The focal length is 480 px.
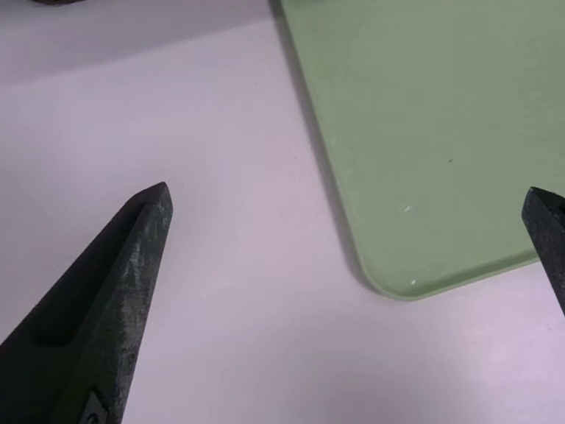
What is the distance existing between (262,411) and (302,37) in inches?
10.51

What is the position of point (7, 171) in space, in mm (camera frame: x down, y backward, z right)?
(-28, -339, -190)

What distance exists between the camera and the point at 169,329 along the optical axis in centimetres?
32.8

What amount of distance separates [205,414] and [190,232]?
12.3 cm

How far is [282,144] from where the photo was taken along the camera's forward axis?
0.344m

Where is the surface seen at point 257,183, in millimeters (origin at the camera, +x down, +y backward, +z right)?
(-20, -340, -17)

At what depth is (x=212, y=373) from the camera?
325 millimetres

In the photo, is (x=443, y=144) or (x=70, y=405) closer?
(x=70, y=405)

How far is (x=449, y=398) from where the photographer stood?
32.5 cm

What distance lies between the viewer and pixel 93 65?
0.348m

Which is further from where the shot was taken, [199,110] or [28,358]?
[199,110]

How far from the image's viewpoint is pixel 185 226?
336mm

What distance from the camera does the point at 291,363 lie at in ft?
1.071

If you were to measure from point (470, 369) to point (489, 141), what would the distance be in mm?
166

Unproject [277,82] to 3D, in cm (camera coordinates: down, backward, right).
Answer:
(-9.5, -34.9, -0.3)

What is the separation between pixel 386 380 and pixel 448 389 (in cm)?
4.5

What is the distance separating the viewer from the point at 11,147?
0.341m

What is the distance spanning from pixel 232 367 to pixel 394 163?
18.3 centimetres

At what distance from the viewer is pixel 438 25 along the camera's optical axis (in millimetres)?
353

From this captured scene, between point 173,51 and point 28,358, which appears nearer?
point 28,358

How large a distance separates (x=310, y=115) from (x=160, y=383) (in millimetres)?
213
